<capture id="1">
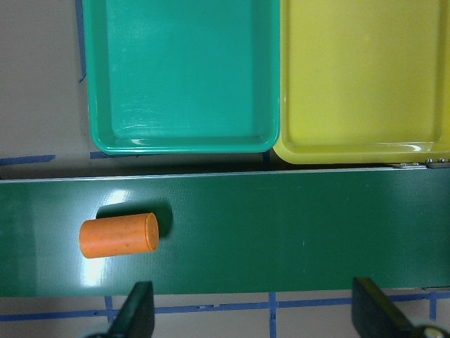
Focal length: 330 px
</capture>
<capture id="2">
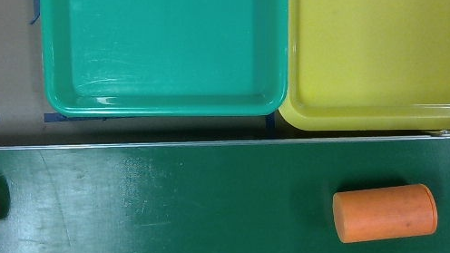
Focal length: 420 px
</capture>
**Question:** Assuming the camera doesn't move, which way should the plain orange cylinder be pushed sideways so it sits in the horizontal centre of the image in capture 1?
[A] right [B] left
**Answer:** A

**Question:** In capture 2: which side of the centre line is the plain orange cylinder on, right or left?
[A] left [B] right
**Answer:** B

